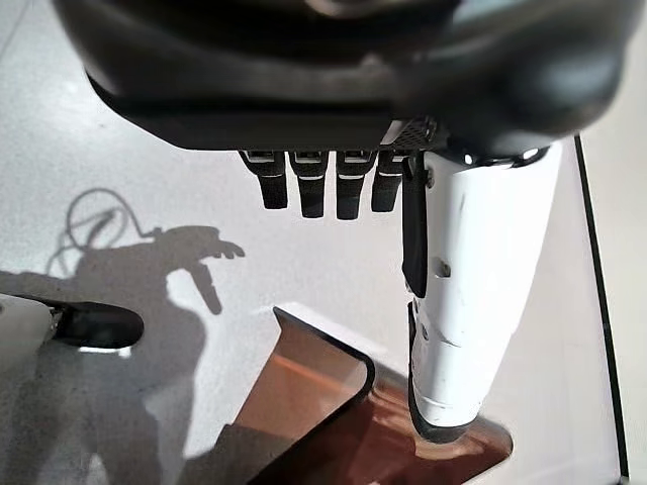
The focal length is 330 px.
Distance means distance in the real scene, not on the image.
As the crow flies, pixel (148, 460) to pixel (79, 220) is 371 mm.
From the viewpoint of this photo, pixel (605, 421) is 1145 mm away.
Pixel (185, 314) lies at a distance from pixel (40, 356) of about 186 mm.
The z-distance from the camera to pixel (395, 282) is 778 mm.
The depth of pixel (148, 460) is 483 mm.
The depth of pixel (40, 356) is 445 mm.
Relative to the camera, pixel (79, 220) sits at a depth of 492 mm.
